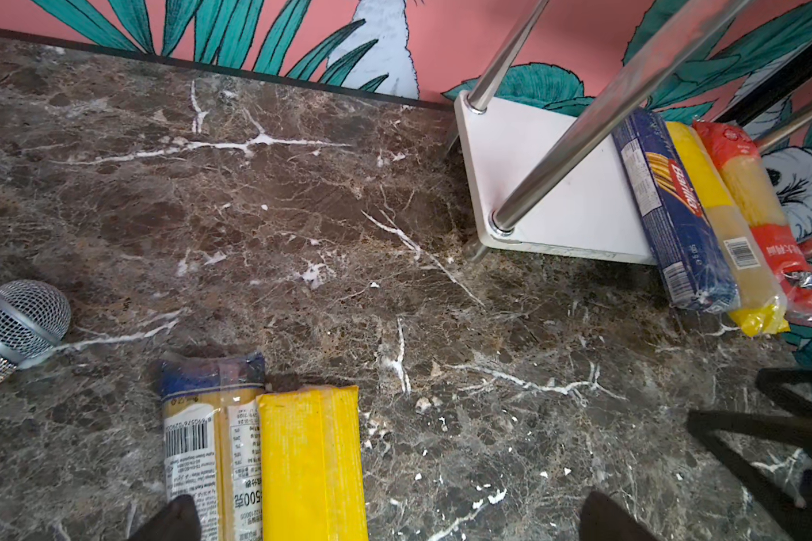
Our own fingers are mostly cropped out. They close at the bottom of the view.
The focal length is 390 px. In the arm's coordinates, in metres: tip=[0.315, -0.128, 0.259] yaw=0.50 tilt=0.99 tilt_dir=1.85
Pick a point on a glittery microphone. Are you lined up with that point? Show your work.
Glittery microphone: at (19, 322)
Spot straight below the gripper: (288, 513)
Offset right in the image ~ -0.186 m
Offset up in the image ~ 0.106 m
Image right, in the arm's axes = (cos(yaw), sin(yaw)) = (cos(0.50), sin(0.50)) = (0.878, 0.479)
Image up, in the arm's axes = (-sin(yaw), cos(yaw)) = (-0.479, 0.878)
Move = offset right * image right + offset up * image up = -0.186 * (0.878, 0.479) + 0.106 * (-0.479, 0.878) = (-0.214, 0.004) m
Goal = tip + move = (0.315, -0.128) + (-0.214, 0.004) = (0.101, -0.124) m
Length of the move = sqrt((-0.214)**2 + 0.004**2) = 0.214 m
Lined up (within 0.02 m)? 0.214 >= 0.02, so no
